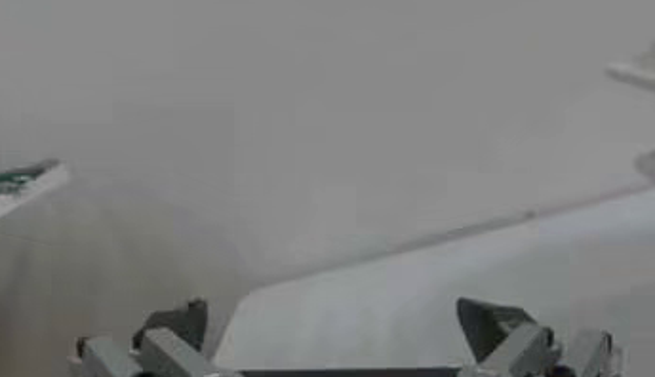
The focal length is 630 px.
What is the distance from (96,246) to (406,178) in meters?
0.391

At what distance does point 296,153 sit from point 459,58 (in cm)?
20.5

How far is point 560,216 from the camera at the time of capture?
2.193 feet

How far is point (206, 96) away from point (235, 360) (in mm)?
296

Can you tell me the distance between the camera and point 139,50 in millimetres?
697

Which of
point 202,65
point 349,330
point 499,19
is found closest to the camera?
point 349,330

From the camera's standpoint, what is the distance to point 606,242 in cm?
58.2

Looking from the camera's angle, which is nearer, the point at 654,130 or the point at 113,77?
the point at 654,130

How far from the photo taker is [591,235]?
60.4 centimetres

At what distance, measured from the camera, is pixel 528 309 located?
0.513 meters

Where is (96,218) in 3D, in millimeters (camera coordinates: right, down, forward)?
(-285, 36, 759)

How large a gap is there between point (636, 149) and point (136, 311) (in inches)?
24.01

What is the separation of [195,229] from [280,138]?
0.509 feet

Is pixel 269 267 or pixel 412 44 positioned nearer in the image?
pixel 412 44

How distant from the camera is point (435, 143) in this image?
0.684 m

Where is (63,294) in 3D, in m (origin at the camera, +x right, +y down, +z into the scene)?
(-0.339, 0.135, 0.793)

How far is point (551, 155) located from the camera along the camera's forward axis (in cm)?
67.3

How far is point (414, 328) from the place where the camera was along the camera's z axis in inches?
21.04

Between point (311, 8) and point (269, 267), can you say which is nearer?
point (311, 8)

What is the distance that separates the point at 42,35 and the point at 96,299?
33.2 cm

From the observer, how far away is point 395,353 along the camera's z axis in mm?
507

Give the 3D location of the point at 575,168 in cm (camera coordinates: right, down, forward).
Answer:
(26.3, -2.2, 67.4)

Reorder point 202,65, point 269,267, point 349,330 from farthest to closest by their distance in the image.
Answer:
point 269,267
point 202,65
point 349,330
